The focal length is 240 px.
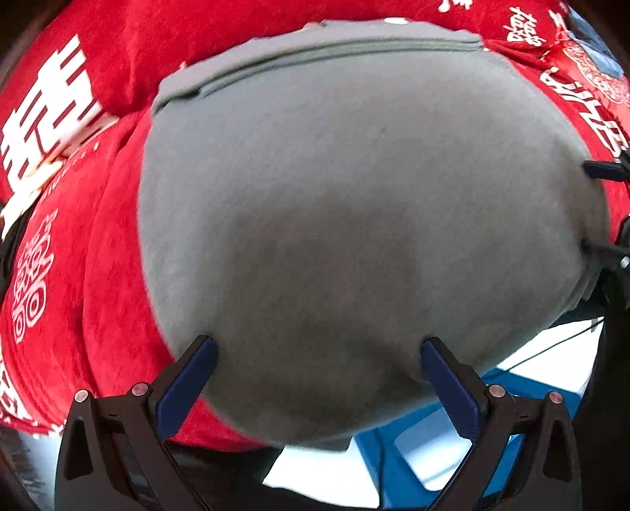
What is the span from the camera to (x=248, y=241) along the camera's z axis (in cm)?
11.3

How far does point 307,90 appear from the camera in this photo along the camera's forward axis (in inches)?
5.43

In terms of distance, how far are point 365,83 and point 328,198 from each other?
0.105 m

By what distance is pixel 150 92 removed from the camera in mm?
276

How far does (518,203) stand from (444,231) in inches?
2.35

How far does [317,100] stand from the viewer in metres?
0.133

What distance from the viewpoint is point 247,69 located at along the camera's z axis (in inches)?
6.08

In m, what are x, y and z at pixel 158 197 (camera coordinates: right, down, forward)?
(-0.097, -0.042, 0.122)

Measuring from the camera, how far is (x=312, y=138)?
4.74 inches

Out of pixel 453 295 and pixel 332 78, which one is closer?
pixel 453 295

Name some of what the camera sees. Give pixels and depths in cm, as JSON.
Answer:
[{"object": "folded grey fleece garment", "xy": [354, 204], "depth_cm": 11.2}]

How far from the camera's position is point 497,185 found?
0.343ft

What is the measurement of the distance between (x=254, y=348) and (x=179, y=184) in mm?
103

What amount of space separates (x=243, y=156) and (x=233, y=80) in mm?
110

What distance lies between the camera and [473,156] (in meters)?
0.109

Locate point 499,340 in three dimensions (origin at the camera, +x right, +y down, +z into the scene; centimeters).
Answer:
(9.4, 3.8, 9.5)
